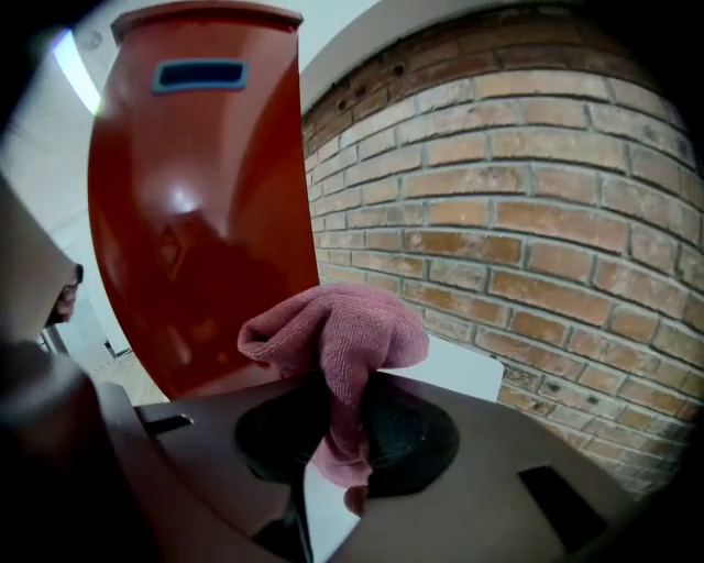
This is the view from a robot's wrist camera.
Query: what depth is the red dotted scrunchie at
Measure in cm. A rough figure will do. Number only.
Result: Not in frame
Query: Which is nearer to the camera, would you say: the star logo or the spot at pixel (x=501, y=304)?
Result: Can't see any star logo
